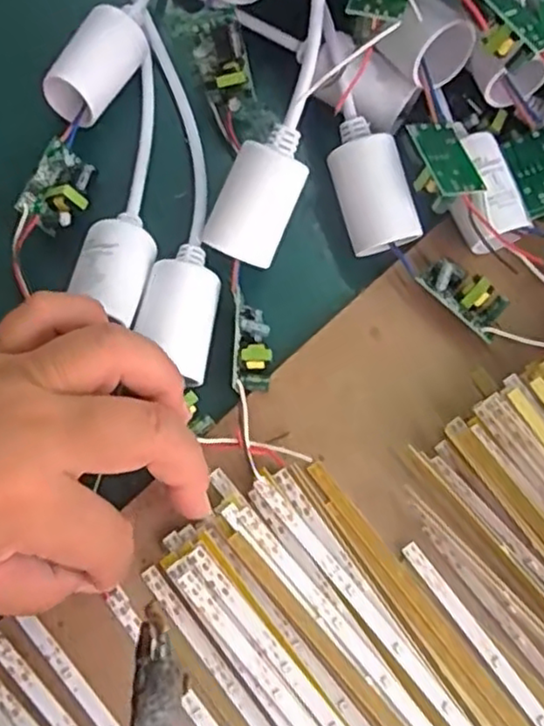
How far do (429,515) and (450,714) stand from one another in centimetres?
6.8

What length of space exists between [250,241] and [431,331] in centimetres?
8.3

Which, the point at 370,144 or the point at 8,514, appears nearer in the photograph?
the point at 8,514

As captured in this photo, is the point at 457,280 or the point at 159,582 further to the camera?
the point at 457,280

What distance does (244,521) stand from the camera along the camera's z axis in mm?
250

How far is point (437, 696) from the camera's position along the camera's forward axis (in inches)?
9.54

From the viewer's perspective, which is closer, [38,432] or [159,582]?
[38,432]

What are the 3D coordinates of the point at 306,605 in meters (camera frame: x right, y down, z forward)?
(0.012, 0.086, 0.245)

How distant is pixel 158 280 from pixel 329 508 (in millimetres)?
108

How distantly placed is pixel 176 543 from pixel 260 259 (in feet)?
0.377

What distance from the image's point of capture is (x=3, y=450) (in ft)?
0.630

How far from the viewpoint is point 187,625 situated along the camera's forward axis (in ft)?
0.815

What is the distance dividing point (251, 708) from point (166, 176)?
0.692 feet

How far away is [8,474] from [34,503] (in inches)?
0.44

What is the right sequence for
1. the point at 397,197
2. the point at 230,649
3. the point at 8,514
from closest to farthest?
the point at 8,514 → the point at 230,649 → the point at 397,197

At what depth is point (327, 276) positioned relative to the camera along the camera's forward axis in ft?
0.949

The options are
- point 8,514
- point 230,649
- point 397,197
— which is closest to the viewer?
point 8,514

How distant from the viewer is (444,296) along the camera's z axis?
0.273 meters

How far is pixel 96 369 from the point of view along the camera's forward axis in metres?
0.214

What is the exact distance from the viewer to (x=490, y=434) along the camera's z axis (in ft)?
0.863

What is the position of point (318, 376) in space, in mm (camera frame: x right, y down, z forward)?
(18, 5, 275)

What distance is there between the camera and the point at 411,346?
0.922 ft

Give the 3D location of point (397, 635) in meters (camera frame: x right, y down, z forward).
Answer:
(0.045, 0.097, 0.247)
